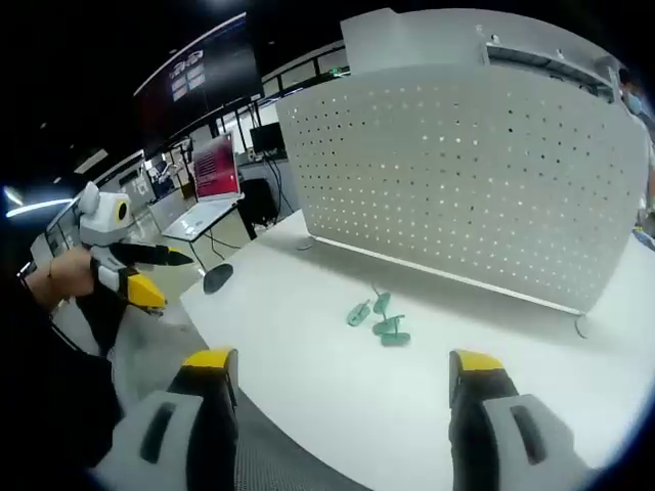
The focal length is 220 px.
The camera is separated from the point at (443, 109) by 0.226 meters.
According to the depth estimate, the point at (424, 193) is 0.325 meters from the camera.
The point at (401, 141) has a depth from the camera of 0.295 meters.
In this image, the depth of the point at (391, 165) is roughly 0.332 meters.
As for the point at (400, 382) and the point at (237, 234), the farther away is the point at (237, 234).
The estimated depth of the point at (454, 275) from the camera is 0.376 meters.
